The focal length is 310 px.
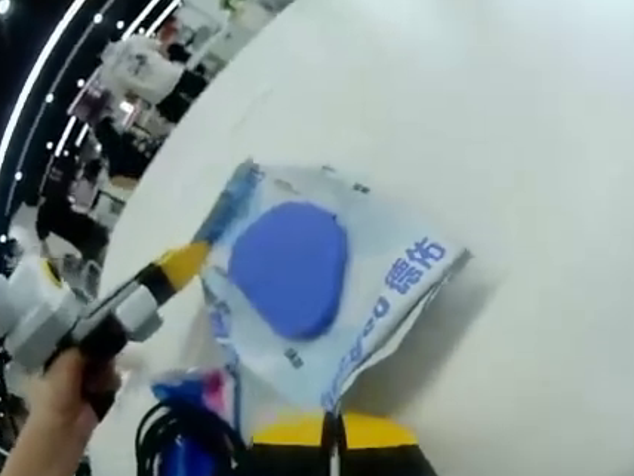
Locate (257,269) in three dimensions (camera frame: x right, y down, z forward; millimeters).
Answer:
(-38, 19, 195)

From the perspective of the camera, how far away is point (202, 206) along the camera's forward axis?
375 mm

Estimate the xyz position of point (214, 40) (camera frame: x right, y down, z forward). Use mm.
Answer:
(-964, -1871, 2408)

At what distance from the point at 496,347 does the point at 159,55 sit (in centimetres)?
277.7

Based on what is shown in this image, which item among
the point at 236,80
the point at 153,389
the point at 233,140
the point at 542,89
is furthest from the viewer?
the point at 236,80

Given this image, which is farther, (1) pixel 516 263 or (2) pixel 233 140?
(2) pixel 233 140

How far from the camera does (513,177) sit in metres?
0.129

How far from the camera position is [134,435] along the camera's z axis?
0.910 feet

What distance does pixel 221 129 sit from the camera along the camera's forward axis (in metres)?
0.486

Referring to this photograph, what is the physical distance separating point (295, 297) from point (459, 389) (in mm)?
94

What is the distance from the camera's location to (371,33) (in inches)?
11.92

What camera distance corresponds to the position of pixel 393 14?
29.8 centimetres

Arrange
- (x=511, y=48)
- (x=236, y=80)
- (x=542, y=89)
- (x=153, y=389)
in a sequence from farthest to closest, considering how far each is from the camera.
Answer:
1. (x=236, y=80)
2. (x=153, y=389)
3. (x=511, y=48)
4. (x=542, y=89)

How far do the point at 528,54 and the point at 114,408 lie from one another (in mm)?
625

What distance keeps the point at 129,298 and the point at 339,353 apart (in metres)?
0.148

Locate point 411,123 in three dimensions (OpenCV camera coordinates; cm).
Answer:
(6.1, -7.7, 19.2)

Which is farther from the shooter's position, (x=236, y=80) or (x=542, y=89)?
(x=236, y=80)

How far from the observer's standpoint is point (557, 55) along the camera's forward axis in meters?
0.133

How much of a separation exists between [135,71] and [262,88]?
228.8 centimetres

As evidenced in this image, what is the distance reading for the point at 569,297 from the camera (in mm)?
90

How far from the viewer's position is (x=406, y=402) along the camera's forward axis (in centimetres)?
11.6

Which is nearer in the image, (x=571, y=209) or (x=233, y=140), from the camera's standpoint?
(x=571, y=209)

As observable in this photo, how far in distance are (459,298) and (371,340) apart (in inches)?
1.73
